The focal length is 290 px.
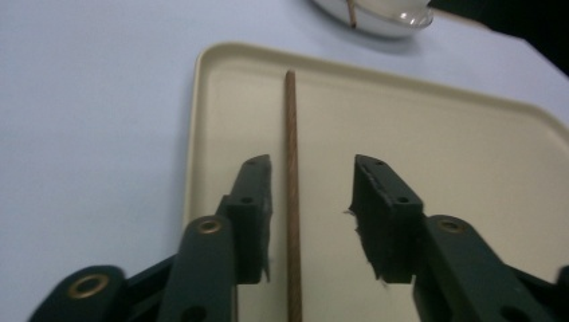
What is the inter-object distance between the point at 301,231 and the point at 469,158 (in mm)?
171

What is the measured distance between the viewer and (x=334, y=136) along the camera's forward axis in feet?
0.659

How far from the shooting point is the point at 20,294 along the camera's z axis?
0.333 feet

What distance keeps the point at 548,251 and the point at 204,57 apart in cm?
26.9

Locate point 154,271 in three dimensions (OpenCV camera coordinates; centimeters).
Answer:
(-2.9, 2.5, 6.4)

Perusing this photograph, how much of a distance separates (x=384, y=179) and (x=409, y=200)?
1.2 centimetres

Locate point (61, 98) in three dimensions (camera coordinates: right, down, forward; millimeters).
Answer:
(-122, -34, 157)

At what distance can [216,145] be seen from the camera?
16.4 cm

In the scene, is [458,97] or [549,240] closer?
[549,240]

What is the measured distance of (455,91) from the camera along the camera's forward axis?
28.1 centimetres

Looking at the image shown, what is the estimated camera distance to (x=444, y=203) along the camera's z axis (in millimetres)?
195

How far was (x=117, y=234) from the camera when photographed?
0.123m

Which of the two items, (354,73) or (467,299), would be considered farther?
(354,73)

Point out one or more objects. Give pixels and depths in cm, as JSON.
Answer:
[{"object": "tray", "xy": [435, 134], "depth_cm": 24.2}, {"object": "chopstick", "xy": [291, 167], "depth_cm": 16.8}]

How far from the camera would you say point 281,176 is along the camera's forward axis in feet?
0.544

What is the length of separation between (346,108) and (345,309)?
14.5cm

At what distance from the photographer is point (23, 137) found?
0.449ft
